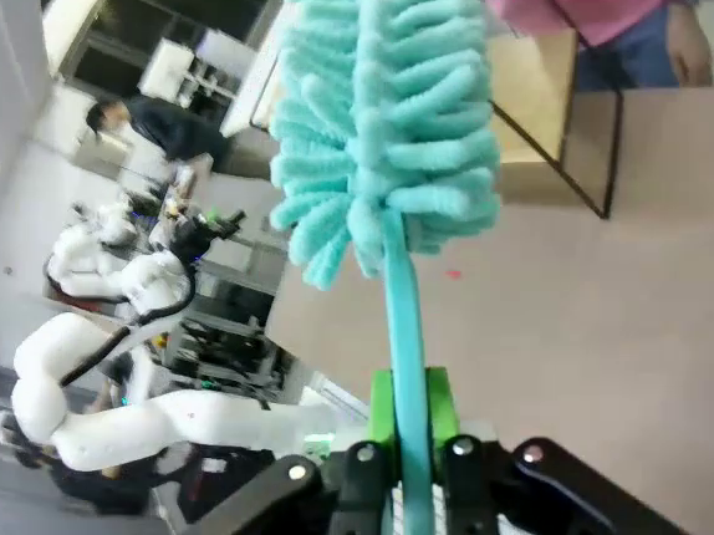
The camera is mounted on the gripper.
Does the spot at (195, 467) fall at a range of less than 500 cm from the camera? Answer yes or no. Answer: yes
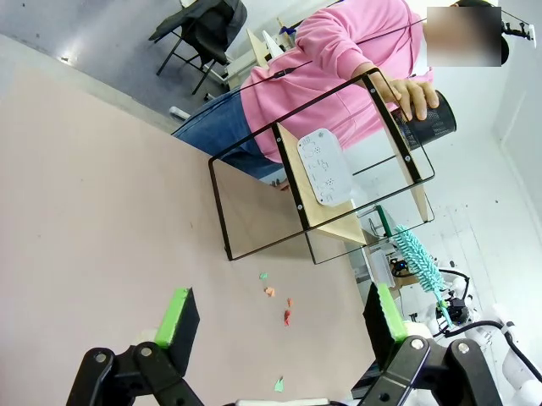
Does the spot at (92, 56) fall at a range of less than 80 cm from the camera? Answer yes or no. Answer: no
